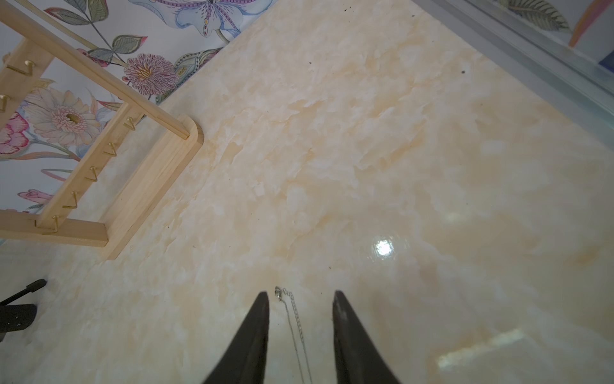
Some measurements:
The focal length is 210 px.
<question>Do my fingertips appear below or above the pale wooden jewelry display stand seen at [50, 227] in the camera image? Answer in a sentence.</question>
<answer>In the camera image, the fingertips are below the pale wooden jewelry display stand seen at [50, 227].</answer>
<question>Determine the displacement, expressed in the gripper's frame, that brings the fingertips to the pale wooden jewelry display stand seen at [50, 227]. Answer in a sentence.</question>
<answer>The gripper should go 336 mm left, 89 mm down and 167 mm forward.</answer>
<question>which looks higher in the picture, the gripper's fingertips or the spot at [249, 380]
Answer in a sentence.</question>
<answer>In the picture, the gripper's fingertips appear higher than the spot at [249, 380].</answer>
